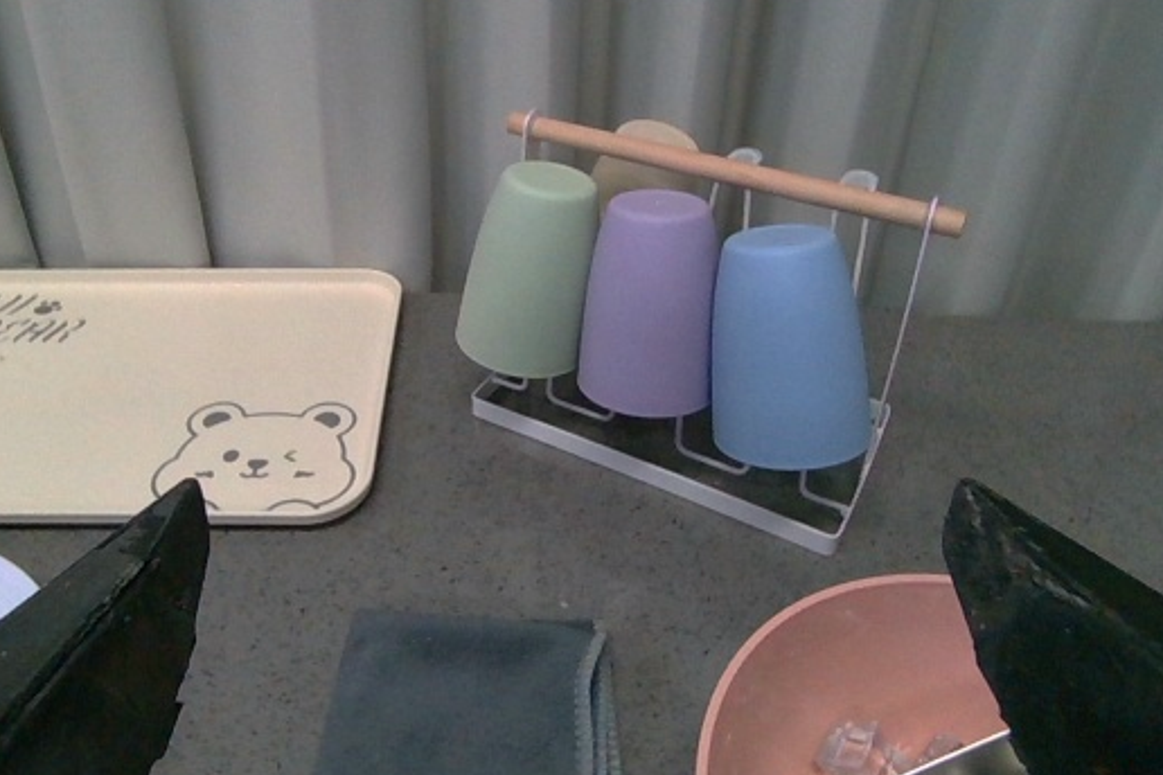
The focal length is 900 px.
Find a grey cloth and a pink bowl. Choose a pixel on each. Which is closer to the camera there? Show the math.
Grey cloth: at (472, 724), depth ≈ 37.4 cm
Pink bowl: at (877, 649), depth ≈ 33.4 cm
Comparison: 33.4 < 37.4
Answer: pink bowl
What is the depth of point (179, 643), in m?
0.091
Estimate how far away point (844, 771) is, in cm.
32.5
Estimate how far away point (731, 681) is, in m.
0.290
